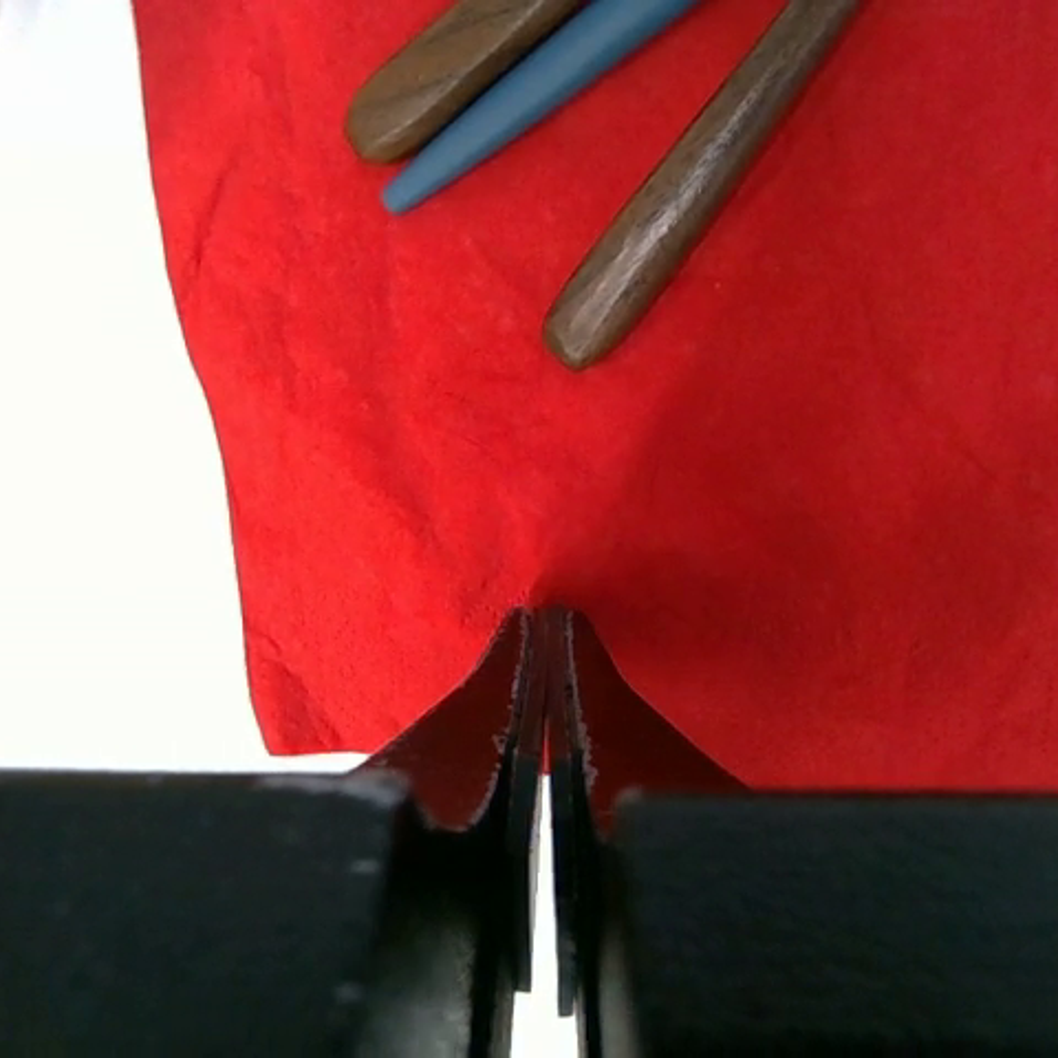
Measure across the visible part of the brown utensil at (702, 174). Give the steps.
Actual size: about 1.0 cm
Endpoints: (670, 150), (728, 194)
Apparent size = sqrt((728 - 670)^2 + (194 - 150)^2) = 73 px
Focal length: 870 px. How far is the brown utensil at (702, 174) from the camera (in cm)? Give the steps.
Depth = focal length * actual size / apparent size = 870 * 1.0 / 73 = 11.9 cm
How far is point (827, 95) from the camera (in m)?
0.12
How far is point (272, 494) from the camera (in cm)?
16.5
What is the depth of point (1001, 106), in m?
0.11
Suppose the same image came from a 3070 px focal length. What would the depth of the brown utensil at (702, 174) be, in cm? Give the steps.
Depth = focal length * actual size / apparent size = 3070 * 1.0 / 73 = 42.1 cm
